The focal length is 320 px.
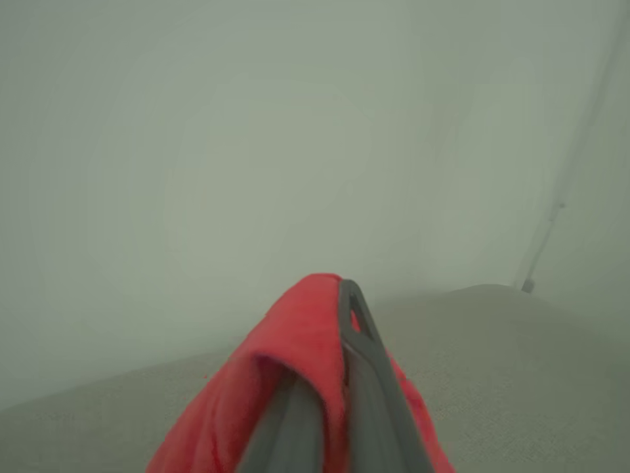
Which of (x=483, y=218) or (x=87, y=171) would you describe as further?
(x=483, y=218)

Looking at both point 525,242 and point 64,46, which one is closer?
point 64,46

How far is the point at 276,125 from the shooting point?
1.600 feet

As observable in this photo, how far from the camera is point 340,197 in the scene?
59.3 cm

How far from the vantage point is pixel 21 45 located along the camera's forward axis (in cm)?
33.0

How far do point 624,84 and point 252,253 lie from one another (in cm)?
101.4

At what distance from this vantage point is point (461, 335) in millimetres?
437

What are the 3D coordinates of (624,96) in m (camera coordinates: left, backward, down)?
(-0.786, -0.781, -0.360)

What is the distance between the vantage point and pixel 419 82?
58.5cm

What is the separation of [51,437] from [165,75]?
1.261 ft

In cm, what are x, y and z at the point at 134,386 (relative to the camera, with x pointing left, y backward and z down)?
(18.2, -32.1, 15.1)

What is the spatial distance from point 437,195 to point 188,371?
0.60 m

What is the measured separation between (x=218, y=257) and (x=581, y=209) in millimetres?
969

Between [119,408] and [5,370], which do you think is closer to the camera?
[119,408]

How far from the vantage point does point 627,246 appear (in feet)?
2.53

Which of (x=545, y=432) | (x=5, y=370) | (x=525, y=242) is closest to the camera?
(x=545, y=432)

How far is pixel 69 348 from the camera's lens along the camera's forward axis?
0.46m

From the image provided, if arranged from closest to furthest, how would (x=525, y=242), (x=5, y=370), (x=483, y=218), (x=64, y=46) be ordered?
(x=64, y=46), (x=5, y=370), (x=483, y=218), (x=525, y=242)

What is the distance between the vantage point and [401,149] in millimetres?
618

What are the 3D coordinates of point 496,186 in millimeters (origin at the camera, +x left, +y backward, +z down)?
(-461, -812, -127)

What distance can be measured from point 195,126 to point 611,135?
101.0cm

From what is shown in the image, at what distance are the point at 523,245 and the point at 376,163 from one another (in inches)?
27.24

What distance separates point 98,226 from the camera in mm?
424
